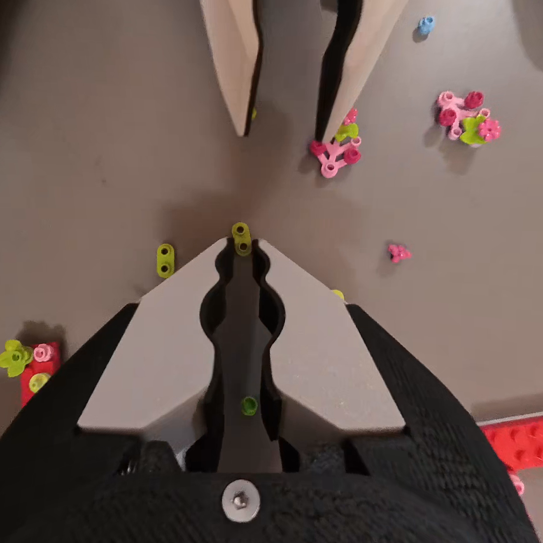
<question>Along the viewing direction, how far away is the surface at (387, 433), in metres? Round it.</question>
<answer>Roughly 0.07 m</answer>
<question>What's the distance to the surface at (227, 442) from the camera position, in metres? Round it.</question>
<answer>Roughly 0.14 m</answer>
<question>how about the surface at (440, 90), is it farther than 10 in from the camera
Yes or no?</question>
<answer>No</answer>
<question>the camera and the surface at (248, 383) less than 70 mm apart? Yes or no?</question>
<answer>No</answer>
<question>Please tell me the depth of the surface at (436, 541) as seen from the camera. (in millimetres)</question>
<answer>Roughly 48 mm</answer>
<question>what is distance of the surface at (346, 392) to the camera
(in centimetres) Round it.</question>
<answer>Roughly 7 cm</answer>
